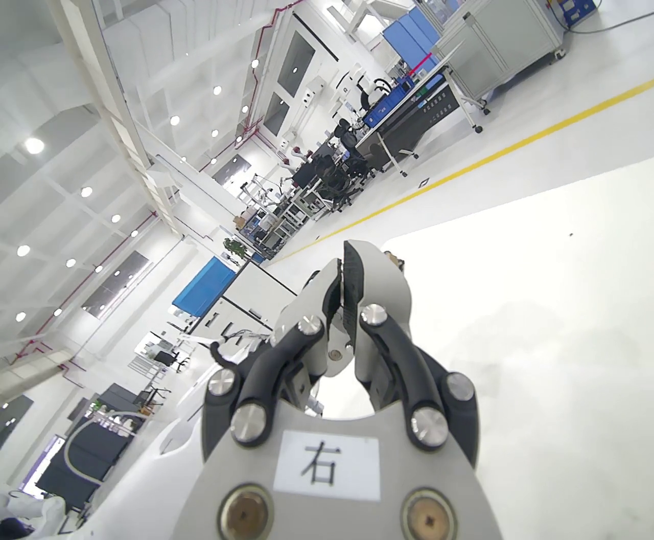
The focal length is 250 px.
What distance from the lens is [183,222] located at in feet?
19.674

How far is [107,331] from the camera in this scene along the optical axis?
16.853ft

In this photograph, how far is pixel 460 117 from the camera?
274.2cm

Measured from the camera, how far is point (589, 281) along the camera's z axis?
240 mm

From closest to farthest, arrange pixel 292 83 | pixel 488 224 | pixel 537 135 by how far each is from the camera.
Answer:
pixel 488 224
pixel 537 135
pixel 292 83

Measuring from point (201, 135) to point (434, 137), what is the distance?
5.247 m

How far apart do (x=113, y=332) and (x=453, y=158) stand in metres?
7.272

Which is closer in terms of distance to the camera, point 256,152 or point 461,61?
point 461,61

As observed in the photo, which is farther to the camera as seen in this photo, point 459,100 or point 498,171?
point 459,100

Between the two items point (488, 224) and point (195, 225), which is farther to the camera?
point (195, 225)

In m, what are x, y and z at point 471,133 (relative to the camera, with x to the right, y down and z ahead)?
(1.305, -1.168, 2.282)

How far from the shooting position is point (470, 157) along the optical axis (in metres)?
2.027

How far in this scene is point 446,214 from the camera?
1786 millimetres

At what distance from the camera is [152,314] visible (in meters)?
5.592

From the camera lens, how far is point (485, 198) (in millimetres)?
1556

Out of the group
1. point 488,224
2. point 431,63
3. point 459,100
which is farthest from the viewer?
point 431,63

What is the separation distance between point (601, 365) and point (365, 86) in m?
3.969

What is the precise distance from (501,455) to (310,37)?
7051 mm

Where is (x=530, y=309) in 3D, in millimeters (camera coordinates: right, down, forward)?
(223, 59, 272)

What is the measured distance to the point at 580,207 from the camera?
0.295m

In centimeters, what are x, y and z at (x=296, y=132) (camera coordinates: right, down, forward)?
(-95.8, -329.9, 637.6)

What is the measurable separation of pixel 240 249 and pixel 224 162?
236.2cm

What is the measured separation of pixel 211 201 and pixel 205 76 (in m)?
2.358
